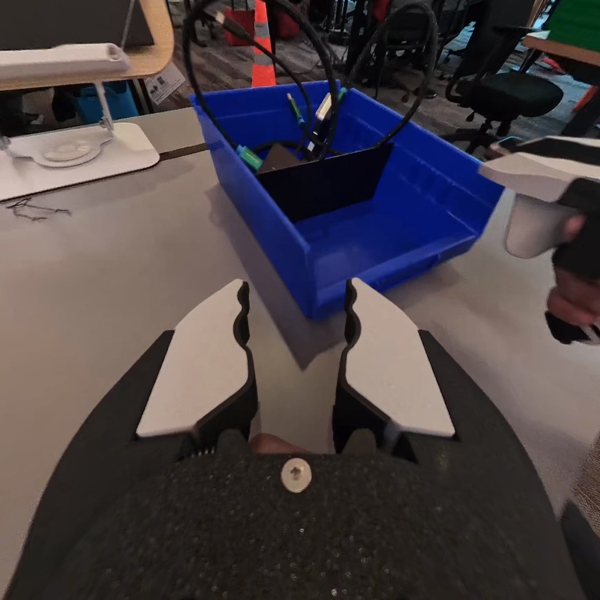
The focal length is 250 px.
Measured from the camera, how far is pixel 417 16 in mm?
2071

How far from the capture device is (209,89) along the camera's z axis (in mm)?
2346

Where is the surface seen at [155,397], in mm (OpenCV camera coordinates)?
(-39, 26, 68)

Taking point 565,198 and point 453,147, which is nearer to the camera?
point 565,198

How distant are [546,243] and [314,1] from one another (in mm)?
5928

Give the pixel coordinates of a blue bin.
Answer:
[276, 233]

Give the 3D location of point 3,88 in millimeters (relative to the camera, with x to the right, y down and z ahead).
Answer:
(-293, -209, 249)

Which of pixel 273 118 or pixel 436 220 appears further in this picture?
pixel 273 118

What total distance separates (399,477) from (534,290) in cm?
35.0

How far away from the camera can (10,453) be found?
17.2 cm

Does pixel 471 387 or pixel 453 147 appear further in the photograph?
pixel 453 147

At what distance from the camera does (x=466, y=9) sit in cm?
246.2

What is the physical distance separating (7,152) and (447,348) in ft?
2.054

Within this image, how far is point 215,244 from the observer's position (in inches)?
11.78

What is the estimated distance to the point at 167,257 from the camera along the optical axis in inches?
11.13

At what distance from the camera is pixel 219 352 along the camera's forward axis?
8.2 cm

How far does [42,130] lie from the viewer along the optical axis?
1.529 m

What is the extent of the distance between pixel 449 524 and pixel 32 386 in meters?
0.284
